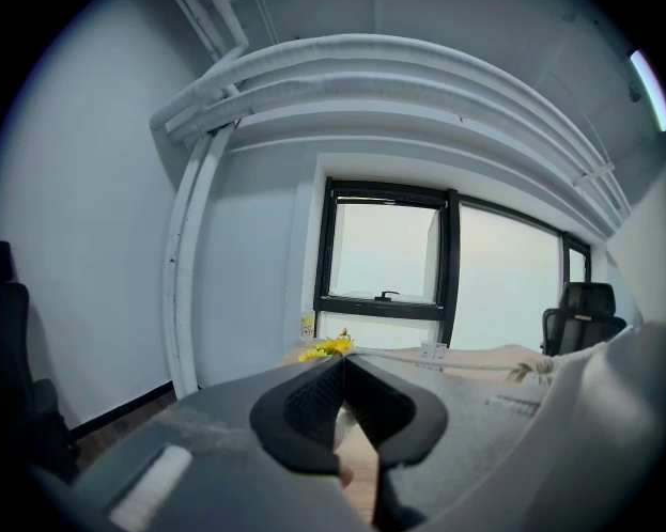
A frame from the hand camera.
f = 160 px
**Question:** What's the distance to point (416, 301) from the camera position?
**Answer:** 103.9 centimeters

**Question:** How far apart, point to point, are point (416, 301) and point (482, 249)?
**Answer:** 67.3 centimeters

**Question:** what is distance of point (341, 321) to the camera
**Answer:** 109.3 centimeters

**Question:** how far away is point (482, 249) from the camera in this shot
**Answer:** 95.3 centimeters

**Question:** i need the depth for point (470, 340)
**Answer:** 90.9 centimeters

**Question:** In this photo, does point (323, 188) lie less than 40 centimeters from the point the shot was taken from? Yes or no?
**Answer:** No

